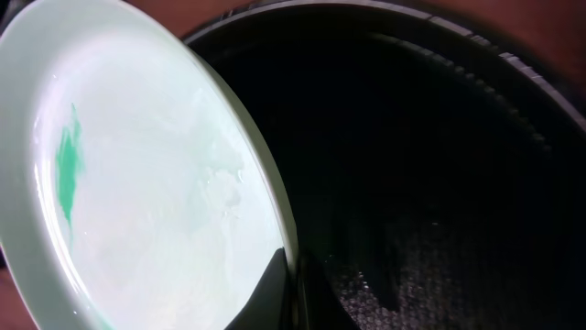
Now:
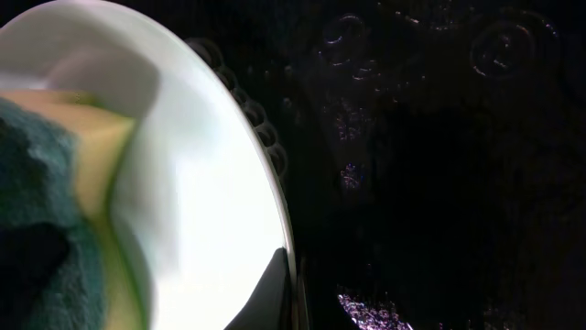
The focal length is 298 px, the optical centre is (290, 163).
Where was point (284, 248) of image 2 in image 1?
on the gripper
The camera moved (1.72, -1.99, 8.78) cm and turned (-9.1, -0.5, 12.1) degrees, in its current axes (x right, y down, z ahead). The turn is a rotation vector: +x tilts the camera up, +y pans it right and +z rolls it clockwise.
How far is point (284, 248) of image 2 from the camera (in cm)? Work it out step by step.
Same point in image 1: it moves with the camera, so can't triangulate
Depth ≈ 9.3 cm
